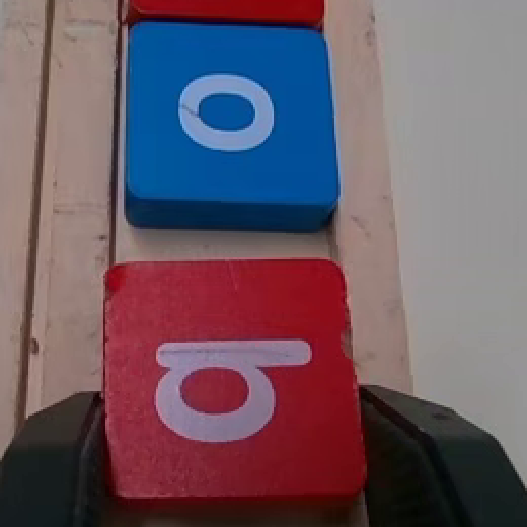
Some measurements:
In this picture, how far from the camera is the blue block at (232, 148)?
109 millimetres

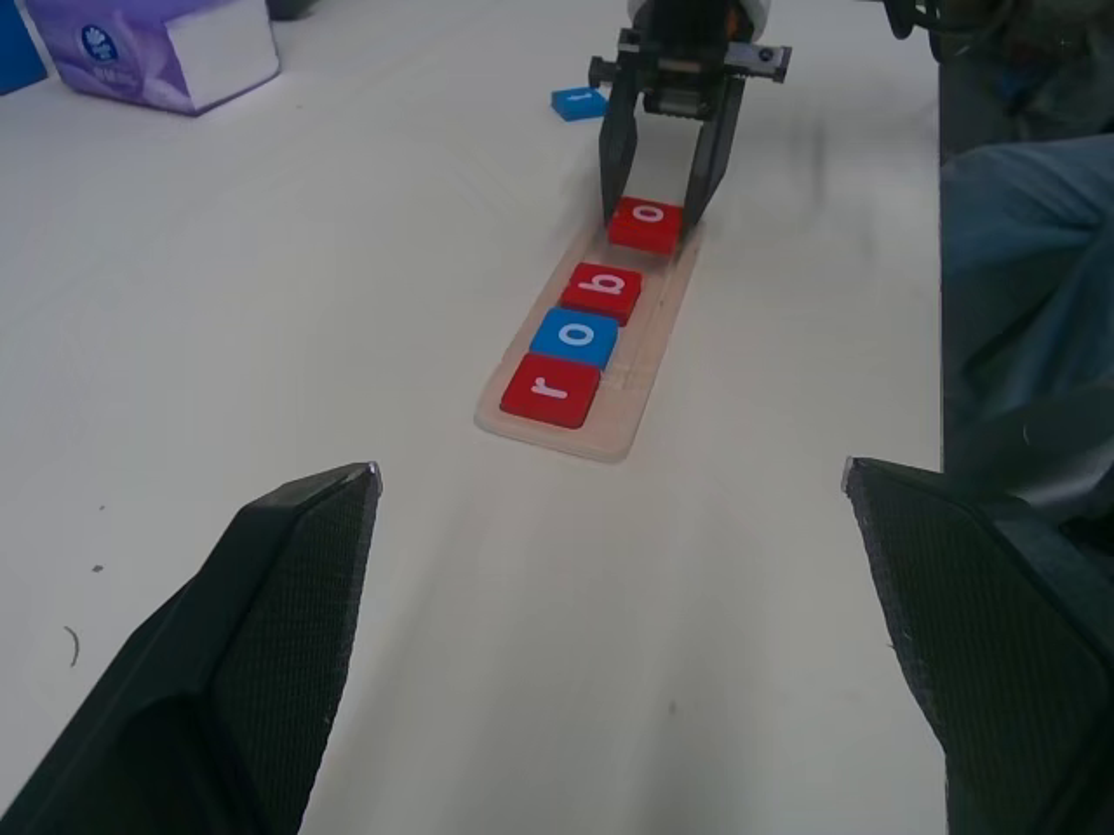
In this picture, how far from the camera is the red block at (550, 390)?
235 millimetres

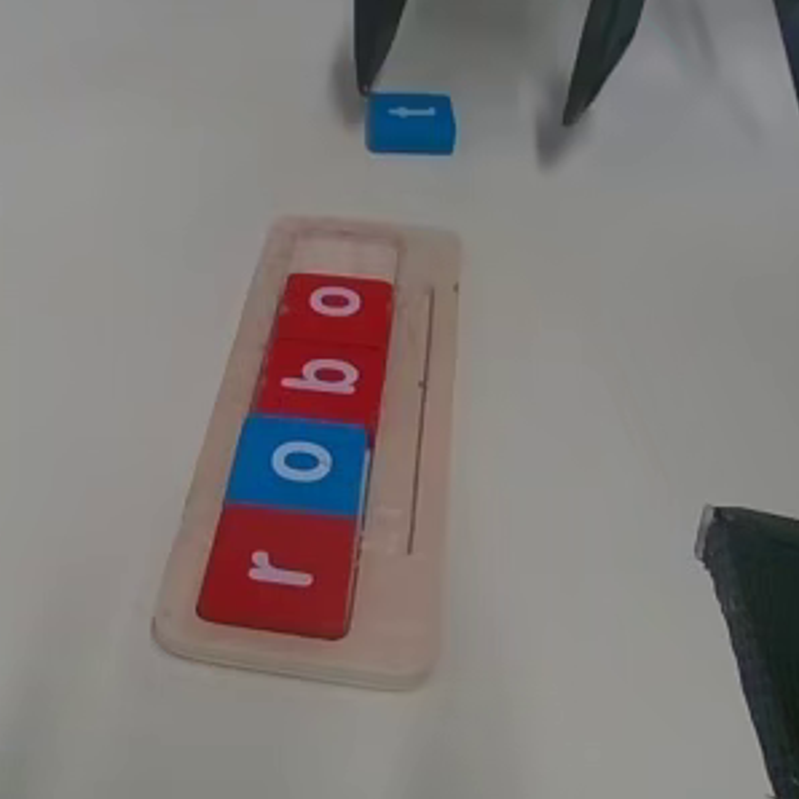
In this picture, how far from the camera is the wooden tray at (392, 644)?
197 millimetres

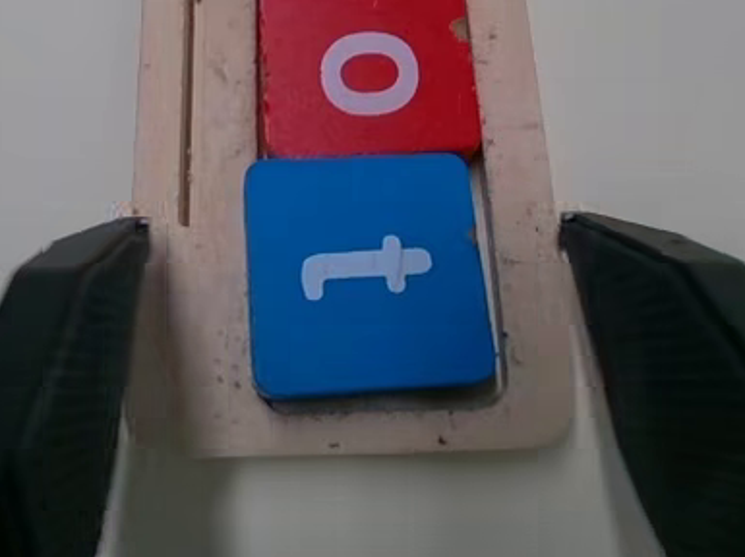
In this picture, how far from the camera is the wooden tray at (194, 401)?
98 millimetres

